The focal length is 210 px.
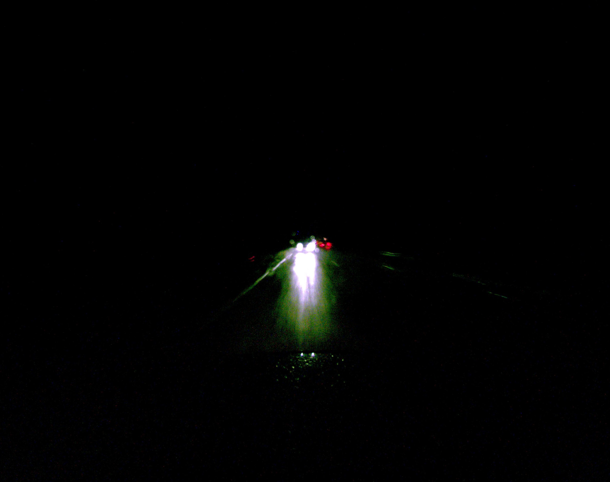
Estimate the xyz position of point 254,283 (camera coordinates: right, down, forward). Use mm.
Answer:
(-1998, 1546, 8306)

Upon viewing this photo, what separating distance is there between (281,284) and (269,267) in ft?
11.6

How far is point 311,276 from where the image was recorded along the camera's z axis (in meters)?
9.83

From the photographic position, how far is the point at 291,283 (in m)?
8.59

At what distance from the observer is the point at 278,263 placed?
49.9 feet

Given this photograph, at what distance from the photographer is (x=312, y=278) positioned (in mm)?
9667

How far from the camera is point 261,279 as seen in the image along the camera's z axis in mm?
9207

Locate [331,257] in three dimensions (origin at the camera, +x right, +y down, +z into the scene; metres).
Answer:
(2.49, 1.41, 21.32)

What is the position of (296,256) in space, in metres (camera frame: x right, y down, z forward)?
(-1.11, 1.45, 23.60)

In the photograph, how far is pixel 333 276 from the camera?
9979 mm

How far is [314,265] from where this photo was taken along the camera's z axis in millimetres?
14954

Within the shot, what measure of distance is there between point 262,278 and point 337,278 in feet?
10.9

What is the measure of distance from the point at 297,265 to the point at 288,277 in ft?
17.1

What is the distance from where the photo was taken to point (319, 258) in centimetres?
2066

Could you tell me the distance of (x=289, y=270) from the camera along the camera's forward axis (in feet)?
40.9
